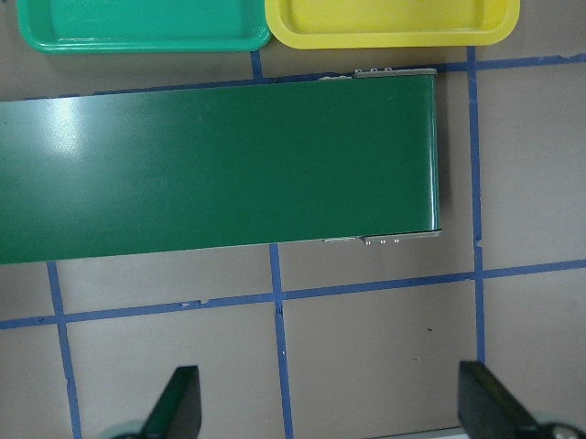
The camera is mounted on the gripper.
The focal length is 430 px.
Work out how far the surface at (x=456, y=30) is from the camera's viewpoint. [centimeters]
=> around 46.1 centimeters
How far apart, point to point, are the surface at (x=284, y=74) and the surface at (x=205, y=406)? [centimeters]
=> around 39.2 centimeters
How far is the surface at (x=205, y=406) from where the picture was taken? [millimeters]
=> around 503 millimeters
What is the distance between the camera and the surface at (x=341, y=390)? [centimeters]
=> around 51.0 centimeters
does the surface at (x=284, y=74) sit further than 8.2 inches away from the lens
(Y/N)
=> Y
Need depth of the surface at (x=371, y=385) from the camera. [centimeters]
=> around 51.2 centimeters
